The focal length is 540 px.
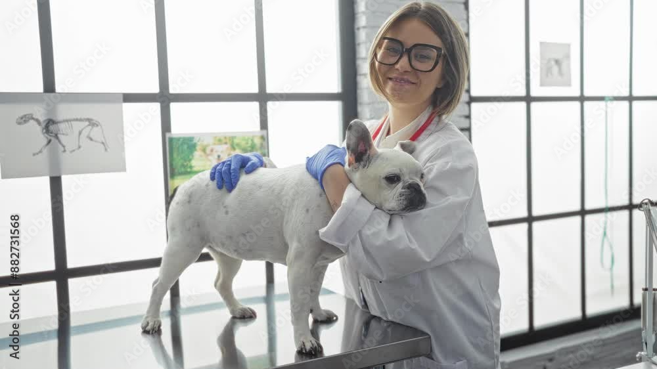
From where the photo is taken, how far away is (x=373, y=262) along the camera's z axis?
3.99 feet

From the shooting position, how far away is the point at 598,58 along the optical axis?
3088 millimetres

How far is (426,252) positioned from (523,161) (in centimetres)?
189

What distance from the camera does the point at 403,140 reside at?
4.73ft

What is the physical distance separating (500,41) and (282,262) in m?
1.99

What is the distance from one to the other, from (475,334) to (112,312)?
1.07 m

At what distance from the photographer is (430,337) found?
1338 mm

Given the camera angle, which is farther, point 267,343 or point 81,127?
point 81,127

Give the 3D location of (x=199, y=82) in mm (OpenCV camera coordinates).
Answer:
(-514, -407, 2152)

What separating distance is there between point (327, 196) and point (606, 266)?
266cm

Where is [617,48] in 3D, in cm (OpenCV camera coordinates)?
(169, -79, 316)

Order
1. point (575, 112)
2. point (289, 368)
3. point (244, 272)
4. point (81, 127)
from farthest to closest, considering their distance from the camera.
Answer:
point (575, 112)
point (244, 272)
point (81, 127)
point (289, 368)

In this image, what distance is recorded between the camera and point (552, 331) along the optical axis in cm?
304

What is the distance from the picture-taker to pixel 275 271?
233 cm

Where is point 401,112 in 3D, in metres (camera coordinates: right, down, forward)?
(0.21, -0.20, 1.54)

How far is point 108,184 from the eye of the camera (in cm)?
202

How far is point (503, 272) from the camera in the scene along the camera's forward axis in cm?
292

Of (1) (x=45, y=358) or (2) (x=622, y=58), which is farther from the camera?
(2) (x=622, y=58)

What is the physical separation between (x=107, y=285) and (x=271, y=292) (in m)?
0.67

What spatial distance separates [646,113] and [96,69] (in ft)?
10.2

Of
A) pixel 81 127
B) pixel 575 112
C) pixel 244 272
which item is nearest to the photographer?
pixel 81 127

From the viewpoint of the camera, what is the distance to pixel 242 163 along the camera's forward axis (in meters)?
1.39

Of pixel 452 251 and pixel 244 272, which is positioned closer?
pixel 452 251
